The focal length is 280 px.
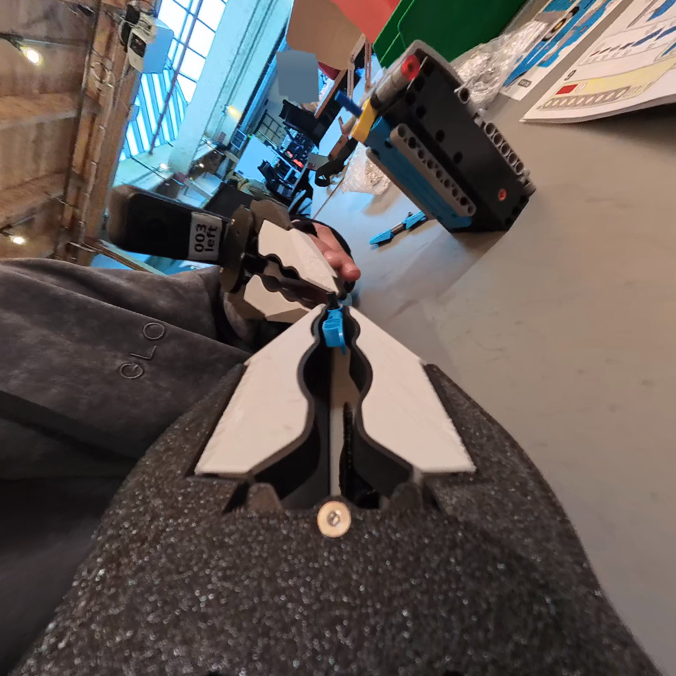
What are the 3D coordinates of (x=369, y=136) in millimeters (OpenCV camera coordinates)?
(19, -119, 168)

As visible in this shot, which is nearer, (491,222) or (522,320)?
(522,320)

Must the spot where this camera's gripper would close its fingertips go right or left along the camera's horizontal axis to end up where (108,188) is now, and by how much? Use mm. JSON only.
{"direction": "left", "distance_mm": 3596}

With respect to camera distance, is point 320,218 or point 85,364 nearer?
point 85,364

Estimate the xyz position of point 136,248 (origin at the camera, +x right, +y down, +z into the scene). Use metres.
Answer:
(-0.147, -0.065, 0.206)

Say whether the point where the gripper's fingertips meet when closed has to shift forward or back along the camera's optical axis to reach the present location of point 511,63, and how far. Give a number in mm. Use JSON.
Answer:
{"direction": "forward", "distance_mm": 91}

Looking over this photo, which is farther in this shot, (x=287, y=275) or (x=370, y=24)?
(x=370, y=24)

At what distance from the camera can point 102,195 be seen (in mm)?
4504

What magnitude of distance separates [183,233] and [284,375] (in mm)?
200

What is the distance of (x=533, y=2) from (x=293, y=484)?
52.2 cm

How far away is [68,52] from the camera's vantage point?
3.328 meters

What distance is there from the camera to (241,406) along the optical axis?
0.261 ft

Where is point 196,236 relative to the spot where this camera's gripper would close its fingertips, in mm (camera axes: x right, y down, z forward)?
(-119, -70, 87)

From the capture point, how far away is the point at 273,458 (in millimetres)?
66

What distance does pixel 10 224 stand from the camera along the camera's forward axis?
379.5 cm

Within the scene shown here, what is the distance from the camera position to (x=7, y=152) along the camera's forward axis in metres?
3.272

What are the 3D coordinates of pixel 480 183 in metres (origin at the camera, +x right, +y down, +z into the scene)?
(0.085, -0.092, 0.169)

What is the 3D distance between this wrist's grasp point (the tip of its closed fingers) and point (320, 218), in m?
0.575

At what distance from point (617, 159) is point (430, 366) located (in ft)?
0.543

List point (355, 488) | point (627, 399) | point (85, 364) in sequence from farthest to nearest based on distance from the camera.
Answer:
point (85, 364), point (355, 488), point (627, 399)

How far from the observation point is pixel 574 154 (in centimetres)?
17.3

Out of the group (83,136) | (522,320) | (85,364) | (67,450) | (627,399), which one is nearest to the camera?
(627,399)

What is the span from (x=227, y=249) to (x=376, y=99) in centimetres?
16.3

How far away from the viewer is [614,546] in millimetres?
89

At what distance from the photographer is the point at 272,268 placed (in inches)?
9.30

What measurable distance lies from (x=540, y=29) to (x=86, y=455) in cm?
51.3

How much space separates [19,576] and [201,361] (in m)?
0.213
